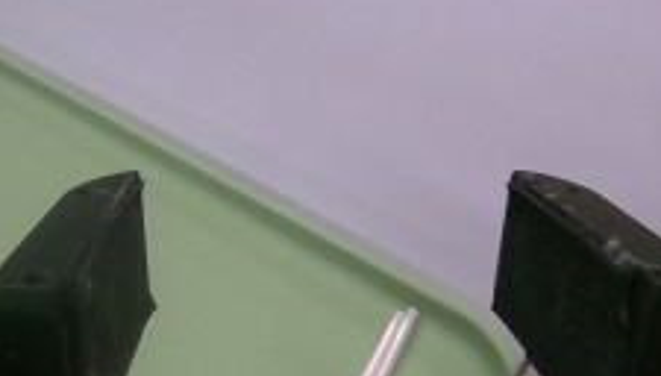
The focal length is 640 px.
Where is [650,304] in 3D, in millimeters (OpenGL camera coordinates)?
(38, -14, -77)

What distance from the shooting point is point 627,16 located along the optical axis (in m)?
0.256

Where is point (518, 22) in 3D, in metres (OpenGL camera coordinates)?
(0.075, 0.066, -0.269)

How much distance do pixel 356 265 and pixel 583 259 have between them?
0.424 feet

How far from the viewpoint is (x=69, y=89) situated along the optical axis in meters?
0.296

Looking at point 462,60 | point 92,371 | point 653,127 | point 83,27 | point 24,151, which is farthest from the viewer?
point 83,27

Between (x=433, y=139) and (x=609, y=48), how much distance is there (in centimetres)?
7.4

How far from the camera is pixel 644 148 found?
0.223m

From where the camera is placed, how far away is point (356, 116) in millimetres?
261

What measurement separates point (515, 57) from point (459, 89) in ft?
0.083

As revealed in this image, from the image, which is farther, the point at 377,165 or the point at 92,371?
the point at 377,165

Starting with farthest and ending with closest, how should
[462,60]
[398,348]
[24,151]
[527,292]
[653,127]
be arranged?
[24,151], [462,60], [653,127], [398,348], [527,292]

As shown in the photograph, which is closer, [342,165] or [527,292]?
[527,292]

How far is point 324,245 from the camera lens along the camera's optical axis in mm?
221

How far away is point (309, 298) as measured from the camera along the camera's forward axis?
0.713 feet

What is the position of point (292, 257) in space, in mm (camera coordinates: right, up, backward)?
(-14, -25, -228)

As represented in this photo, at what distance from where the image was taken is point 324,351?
0.675 feet

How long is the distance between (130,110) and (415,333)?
174mm

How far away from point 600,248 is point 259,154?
18.9 cm

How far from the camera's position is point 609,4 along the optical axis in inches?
10.32

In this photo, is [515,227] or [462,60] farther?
[462,60]

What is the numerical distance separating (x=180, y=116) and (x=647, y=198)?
0.616 ft

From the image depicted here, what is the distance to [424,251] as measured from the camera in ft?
0.723
